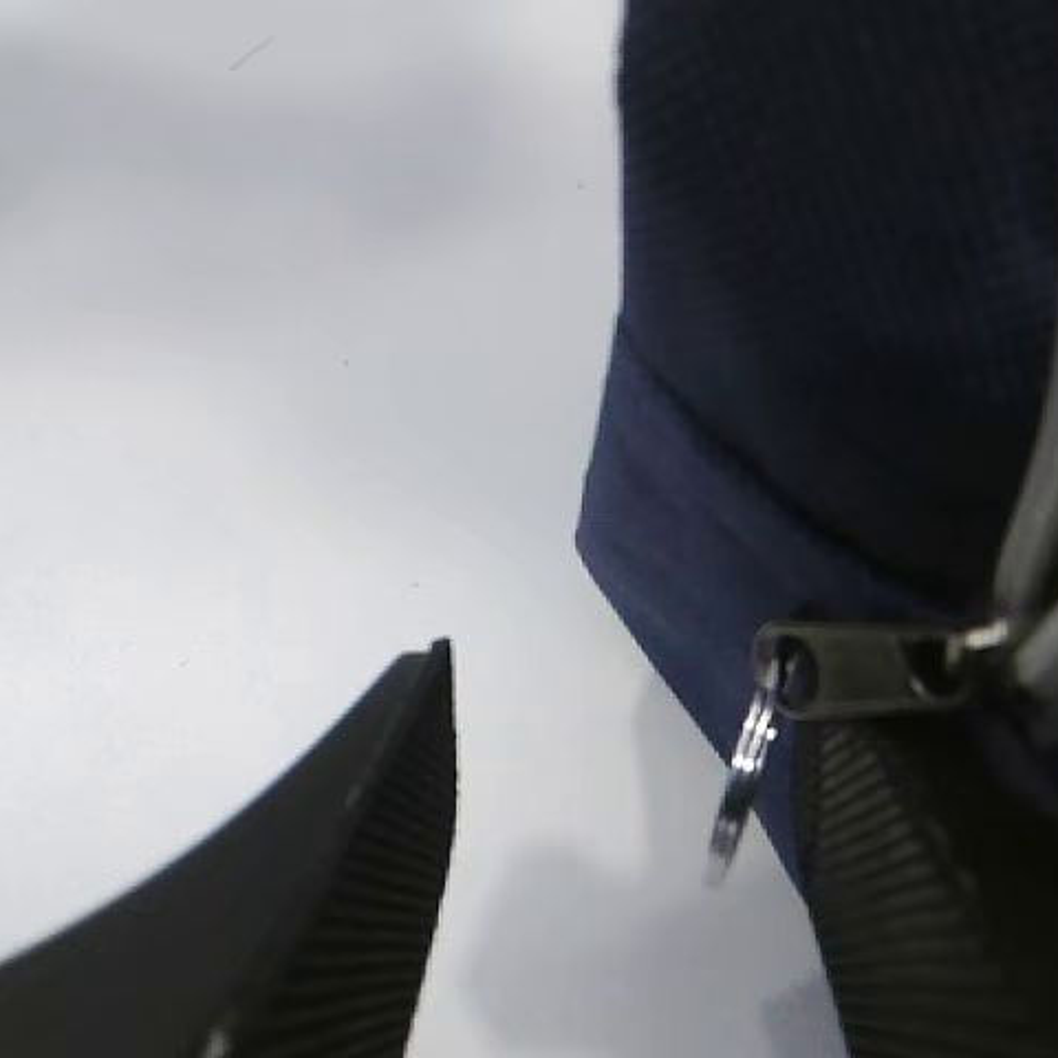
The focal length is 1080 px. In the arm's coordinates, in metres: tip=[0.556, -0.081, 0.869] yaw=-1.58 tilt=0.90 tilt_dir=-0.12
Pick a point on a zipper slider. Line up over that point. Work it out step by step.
Zipper slider: pixel (818, 673)
Spot straight below the gripper: (566, 822)
Error right in the picture ≈ 0.016 m
Error up in the picture ≈ -0.001 m
Picture right, in the arm's axes = (cos(yaw), sin(yaw)) = (cos(-1.58), sin(-1.58)) = (-0.009, -1.000)
Picture up, in the arm's axes = (-sin(yaw), cos(yaw)) = (1.000, -0.009)
Move = error right · picture right + error up · picture up = 0.016 · (-0.009, -1.000) + (-0.001) · (1.000, -0.009) = (-0.001, -0.016) m
New position = tip + move = (0.556, -0.081) + (-0.001, -0.016) = (0.555, -0.097) m
Distance to move = √((-0.001)² + (-0.016)²) = 0.016 m
Lined up before moving (within 0.02 m)? 0.016 < 0.02, so yes
